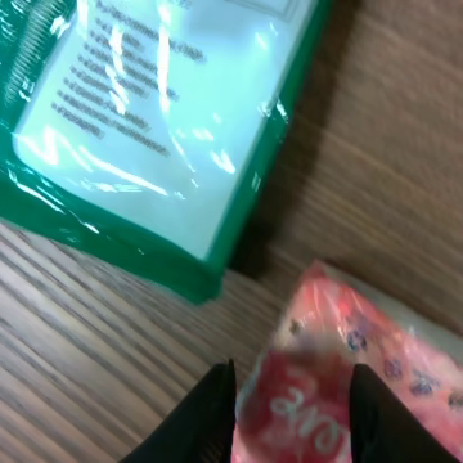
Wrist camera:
Question: The green glove pack sits on which side of the fingers, left or right?
Answer: left

Question: How far should I advance the hand so its fingertips are level with the green glove pack?
Answer: 3.7 centimetres

